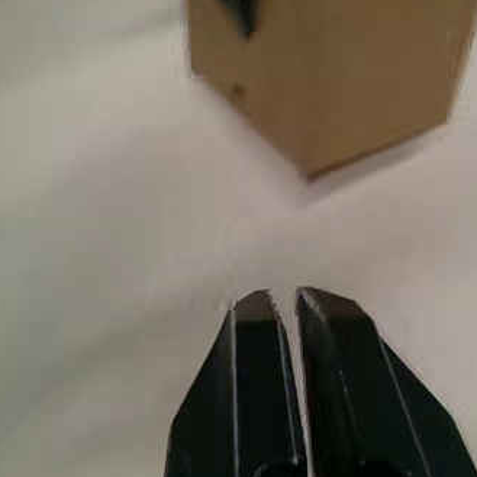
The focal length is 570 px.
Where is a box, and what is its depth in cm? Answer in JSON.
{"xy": [332, 39], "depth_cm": 19.5}
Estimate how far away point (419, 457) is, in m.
0.062
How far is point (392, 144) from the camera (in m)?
0.248
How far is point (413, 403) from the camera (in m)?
0.068
